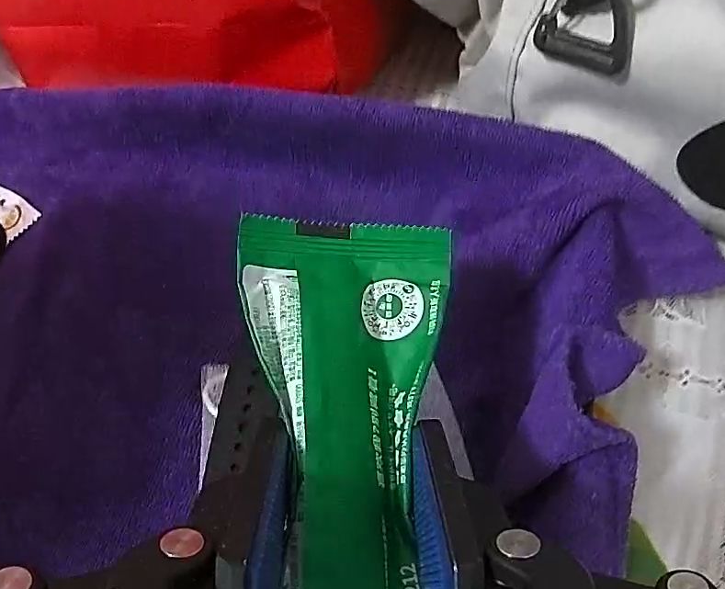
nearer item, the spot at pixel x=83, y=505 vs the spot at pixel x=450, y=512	the spot at pixel x=450, y=512
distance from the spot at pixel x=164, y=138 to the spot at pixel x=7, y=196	3.6 in
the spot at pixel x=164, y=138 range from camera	9.0 in
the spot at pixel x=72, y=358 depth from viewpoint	7.4 in
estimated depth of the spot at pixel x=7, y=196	9.3 in
